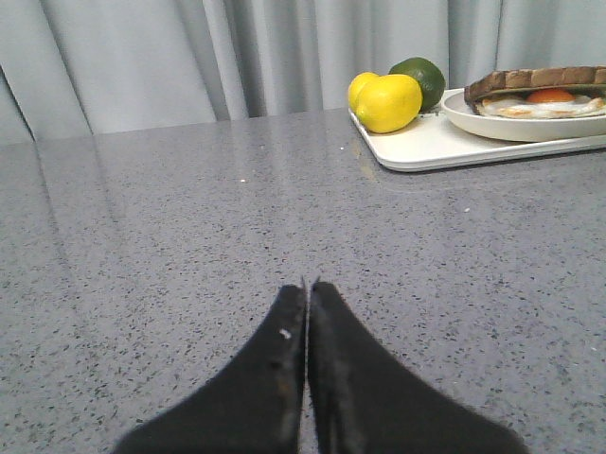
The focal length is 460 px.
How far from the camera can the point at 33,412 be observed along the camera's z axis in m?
0.21

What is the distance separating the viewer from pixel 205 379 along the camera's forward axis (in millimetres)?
213

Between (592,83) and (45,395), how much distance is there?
0.52 metres

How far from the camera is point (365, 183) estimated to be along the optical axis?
40.8 centimetres

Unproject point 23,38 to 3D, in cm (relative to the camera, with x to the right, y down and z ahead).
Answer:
(-38.6, -23.1, 64.4)

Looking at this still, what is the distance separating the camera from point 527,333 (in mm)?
215

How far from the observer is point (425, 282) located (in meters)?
0.26

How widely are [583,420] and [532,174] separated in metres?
0.25

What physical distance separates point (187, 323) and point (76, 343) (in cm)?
5.9

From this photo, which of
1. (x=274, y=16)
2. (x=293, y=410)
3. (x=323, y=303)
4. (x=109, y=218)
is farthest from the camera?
(x=274, y=16)

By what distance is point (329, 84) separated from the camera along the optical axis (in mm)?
698

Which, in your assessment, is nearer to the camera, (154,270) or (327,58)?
(154,270)

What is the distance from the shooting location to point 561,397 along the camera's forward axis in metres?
0.18

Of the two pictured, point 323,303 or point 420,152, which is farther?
point 420,152

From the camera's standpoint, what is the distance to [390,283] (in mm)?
263

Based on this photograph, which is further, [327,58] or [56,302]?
[327,58]

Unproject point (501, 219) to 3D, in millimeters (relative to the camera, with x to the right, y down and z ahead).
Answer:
(132, 9, 312)

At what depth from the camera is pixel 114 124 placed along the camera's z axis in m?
0.71

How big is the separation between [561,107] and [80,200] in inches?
18.84

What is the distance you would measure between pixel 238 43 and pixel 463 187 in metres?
0.45

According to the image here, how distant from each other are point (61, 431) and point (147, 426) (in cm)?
17.1

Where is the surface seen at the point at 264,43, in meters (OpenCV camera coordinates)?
(-0.056, -0.232, 0.668)

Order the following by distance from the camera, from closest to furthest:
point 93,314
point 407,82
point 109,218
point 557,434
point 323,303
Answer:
point 323,303 → point 557,434 → point 93,314 → point 109,218 → point 407,82
